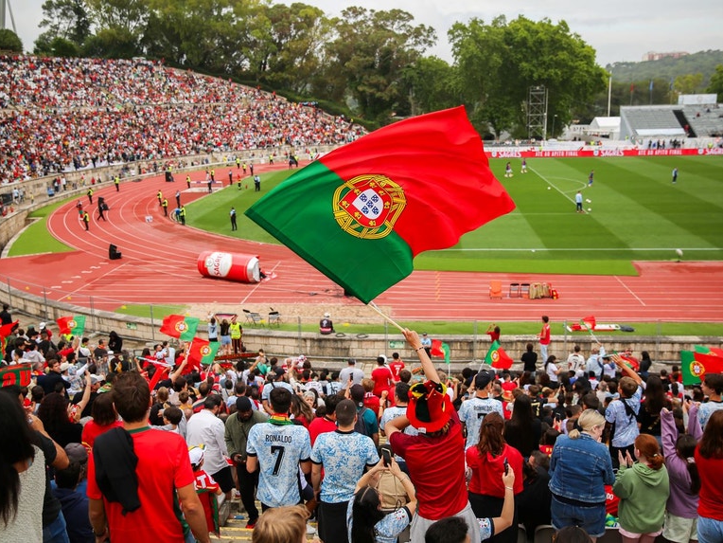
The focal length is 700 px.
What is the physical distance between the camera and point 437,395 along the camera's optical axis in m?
5.00

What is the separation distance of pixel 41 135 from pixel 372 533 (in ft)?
184

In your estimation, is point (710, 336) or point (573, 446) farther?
point (710, 336)

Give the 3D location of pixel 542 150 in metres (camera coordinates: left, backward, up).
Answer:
(-17.28, -66.99, 11.55)

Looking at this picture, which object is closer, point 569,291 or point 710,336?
point 710,336

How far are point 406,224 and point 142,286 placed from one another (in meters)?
21.5

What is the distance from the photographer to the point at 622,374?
14.9 meters

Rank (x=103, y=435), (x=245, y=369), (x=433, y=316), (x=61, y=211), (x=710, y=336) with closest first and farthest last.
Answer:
1. (x=103, y=435)
2. (x=245, y=369)
3. (x=710, y=336)
4. (x=433, y=316)
5. (x=61, y=211)

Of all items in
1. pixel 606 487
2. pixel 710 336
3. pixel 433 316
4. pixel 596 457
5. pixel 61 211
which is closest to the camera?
pixel 596 457

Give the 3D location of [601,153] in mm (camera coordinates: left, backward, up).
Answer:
(-22421, -65660, 10969)

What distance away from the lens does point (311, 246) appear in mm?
7823

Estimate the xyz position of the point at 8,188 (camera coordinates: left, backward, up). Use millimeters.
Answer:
(21886, -43651, 5158)

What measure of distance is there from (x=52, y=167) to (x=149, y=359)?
41035 mm

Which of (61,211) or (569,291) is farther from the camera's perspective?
(61,211)

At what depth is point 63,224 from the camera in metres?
39.8

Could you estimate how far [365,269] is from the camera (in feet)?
25.8

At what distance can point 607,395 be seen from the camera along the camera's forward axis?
34.3 ft

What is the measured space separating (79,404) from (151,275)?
69.7 feet

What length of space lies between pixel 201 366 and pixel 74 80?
6138 centimetres

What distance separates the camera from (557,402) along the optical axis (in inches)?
402

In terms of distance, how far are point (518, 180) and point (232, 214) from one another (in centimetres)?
2433

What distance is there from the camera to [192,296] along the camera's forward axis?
85.5 ft

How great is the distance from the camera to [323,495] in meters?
5.88
